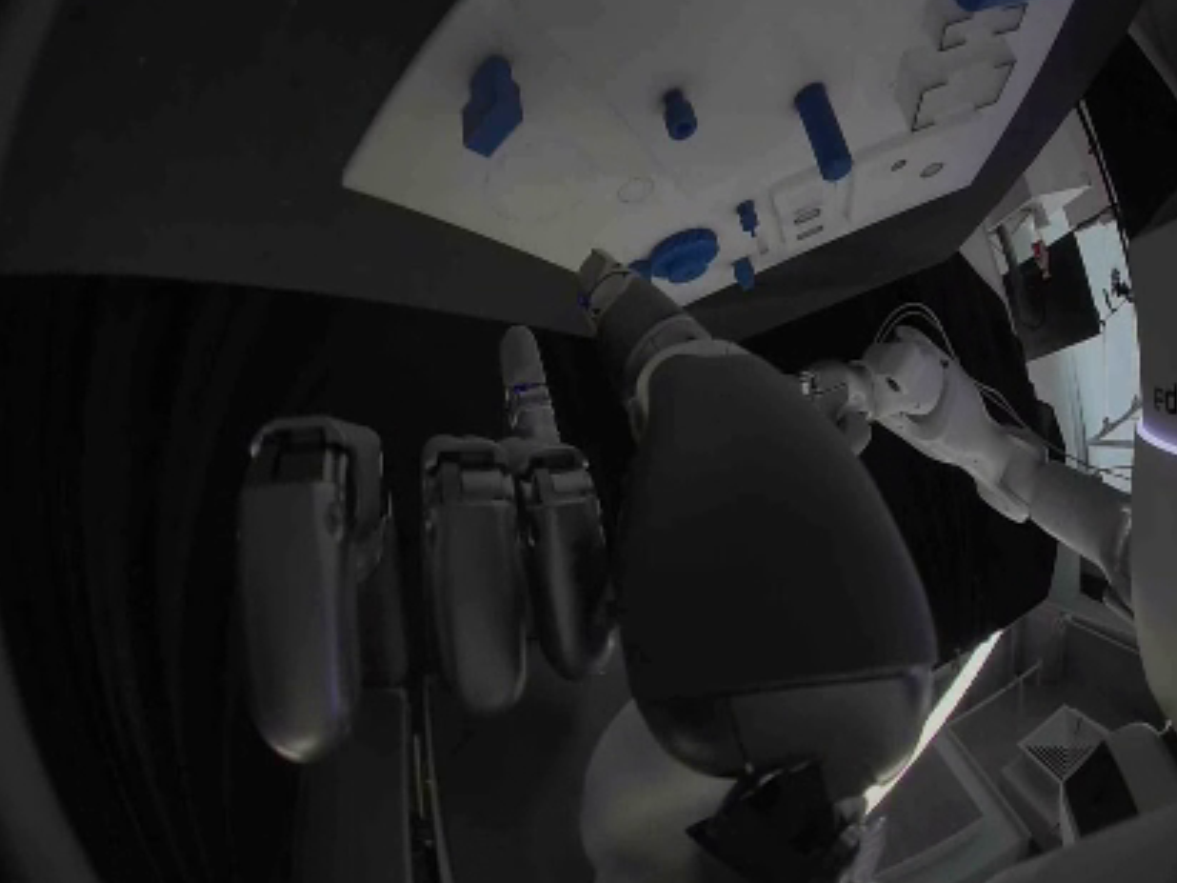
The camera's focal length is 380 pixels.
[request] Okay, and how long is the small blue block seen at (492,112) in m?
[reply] 0.03 m
